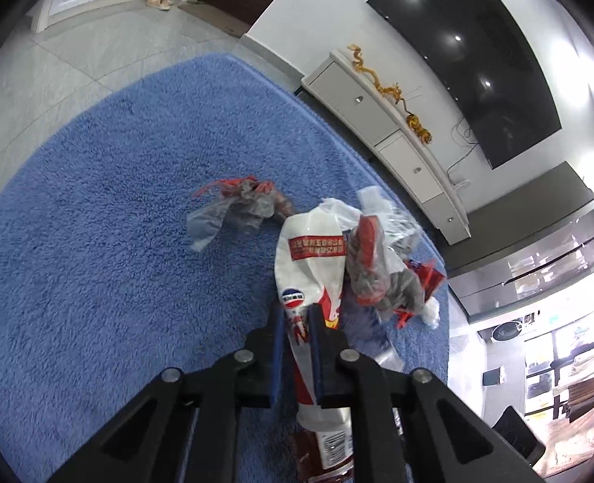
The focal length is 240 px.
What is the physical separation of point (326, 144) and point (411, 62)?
1518 millimetres

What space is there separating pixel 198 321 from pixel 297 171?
167 mm

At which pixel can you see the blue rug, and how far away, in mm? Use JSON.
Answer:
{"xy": [105, 218], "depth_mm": 104}

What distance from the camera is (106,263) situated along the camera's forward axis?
0.321 ft

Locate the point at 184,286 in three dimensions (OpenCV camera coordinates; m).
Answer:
(-0.064, 0.026, 0.124)

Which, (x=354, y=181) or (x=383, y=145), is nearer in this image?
(x=354, y=181)

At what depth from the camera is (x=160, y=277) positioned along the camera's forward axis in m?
0.116

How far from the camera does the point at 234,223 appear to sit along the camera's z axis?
161 mm

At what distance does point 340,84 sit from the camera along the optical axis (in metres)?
1.169

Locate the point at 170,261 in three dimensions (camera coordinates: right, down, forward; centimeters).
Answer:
(-7.3, 1.1, 12.4)

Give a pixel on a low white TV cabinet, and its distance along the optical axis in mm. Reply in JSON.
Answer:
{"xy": [397, 140], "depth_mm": 1357}

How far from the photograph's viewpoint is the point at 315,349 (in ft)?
0.275

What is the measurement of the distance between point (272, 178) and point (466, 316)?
2.873 metres

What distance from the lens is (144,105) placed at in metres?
0.142

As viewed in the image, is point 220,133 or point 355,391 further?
point 220,133

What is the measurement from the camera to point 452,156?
1533 millimetres

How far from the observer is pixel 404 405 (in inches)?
2.39

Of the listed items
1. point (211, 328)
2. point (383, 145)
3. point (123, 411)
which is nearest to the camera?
point (123, 411)

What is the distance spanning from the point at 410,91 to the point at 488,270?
5.048ft
